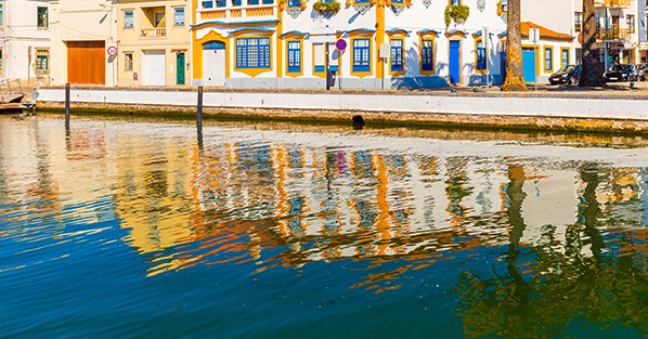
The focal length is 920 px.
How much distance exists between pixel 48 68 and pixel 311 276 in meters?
70.9

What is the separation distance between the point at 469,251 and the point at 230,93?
124 feet

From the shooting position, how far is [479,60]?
199ft

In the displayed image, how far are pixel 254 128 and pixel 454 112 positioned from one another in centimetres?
1099

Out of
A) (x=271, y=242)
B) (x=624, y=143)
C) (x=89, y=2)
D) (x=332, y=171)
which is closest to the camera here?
(x=271, y=242)

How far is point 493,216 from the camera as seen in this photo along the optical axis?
64.7ft

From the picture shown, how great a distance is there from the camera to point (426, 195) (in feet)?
75.6

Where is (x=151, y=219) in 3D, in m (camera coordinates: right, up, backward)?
(-3.72, -1.07, -20.07)

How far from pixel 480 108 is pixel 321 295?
29611 millimetres

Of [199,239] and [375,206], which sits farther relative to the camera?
[375,206]

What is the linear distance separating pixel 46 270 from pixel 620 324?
8.89 metres

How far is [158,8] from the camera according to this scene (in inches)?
2775

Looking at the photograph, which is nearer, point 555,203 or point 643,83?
point 555,203

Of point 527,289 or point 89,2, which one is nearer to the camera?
point 527,289

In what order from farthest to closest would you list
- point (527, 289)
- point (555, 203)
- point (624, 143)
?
point (624, 143), point (555, 203), point (527, 289)

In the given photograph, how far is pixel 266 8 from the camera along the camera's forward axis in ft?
202

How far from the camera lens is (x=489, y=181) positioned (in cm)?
2528

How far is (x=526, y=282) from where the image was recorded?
13711mm

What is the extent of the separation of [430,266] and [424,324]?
3329 mm

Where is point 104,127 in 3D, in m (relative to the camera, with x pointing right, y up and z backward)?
(-11.76, 2.29, -50.01)

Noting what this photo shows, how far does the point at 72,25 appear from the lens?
77195 millimetres

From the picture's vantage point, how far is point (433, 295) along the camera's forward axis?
1298 centimetres

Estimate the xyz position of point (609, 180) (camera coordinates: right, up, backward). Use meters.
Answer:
(7.92, -0.30, -25.14)
